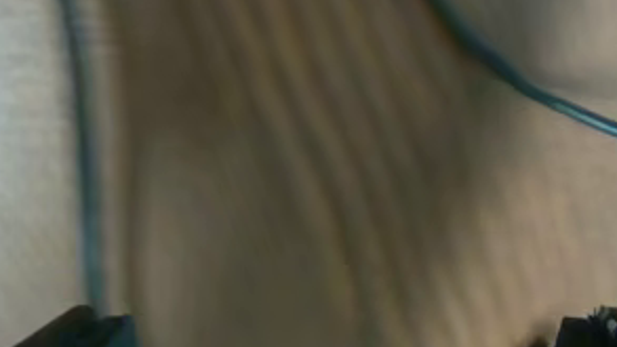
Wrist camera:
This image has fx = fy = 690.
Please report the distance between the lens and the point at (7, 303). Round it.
17cm
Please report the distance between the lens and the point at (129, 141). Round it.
17cm
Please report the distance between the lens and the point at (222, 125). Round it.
18cm
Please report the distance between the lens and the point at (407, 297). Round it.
22cm
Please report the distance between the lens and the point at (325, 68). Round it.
18cm
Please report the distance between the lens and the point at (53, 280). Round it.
17cm
